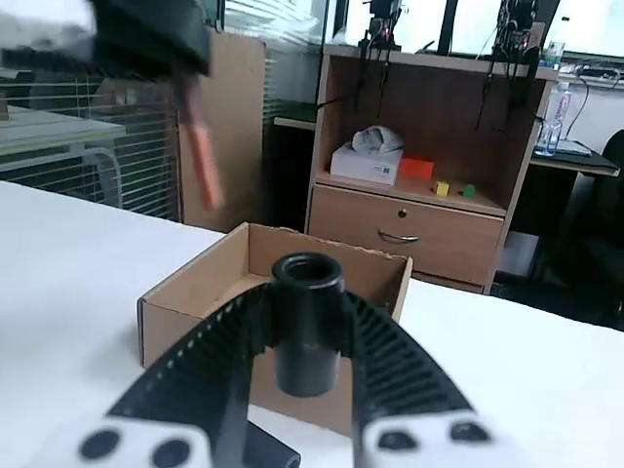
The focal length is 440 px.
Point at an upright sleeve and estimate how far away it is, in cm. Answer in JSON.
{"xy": [306, 335], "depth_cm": 11.6}
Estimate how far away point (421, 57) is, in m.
1.07
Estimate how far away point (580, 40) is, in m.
1.85
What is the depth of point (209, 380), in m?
0.09
